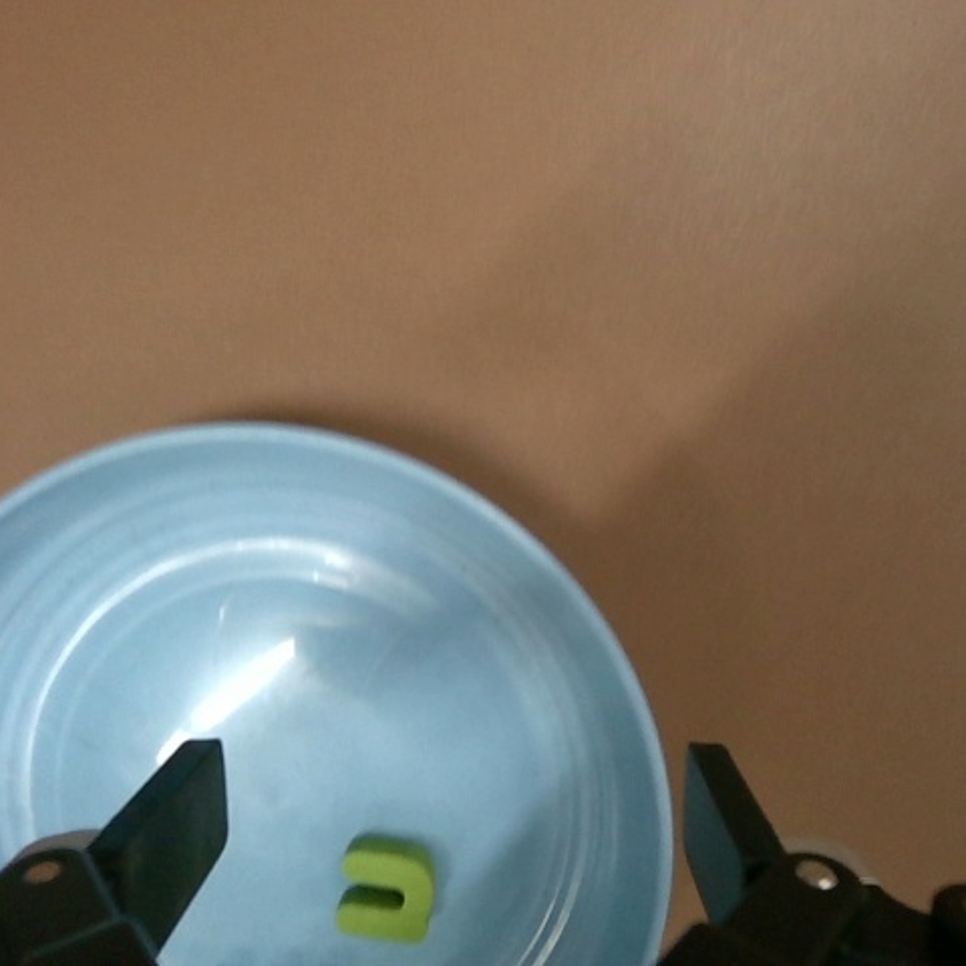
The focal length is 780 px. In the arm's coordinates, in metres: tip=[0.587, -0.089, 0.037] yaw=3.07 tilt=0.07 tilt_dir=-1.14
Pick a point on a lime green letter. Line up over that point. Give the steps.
Lime green letter: at (387, 892)
Where the gripper would land: (468, 727)
Offset right in the image ≈ -0.022 m
Offset up in the image ≈ -0.044 m
Image right, in the arm's axes = (cos(yaw), sin(yaw)) = (cos(3.07), sin(3.07)) = (-0.997, 0.072)
Image up, in the arm's axes = (-sin(yaw), cos(yaw)) = (-0.072, -0.997)
Move = offset right * image right + offset up * image up = -0.022 * (-0.997, 0.072) + (-0.044) * (-0.072, -0.997) = (0.025, 0.042) m
Target = tip + move = (0.587, -0.089) + (0.025, 0.042) = (0.612, -0.047) m
Length of the move = sqrt(0.025^2 + 0.042^2) = 0.049 m
Lined up to begin with (within 0.02 m)? 0.049 >= 0.02, so no
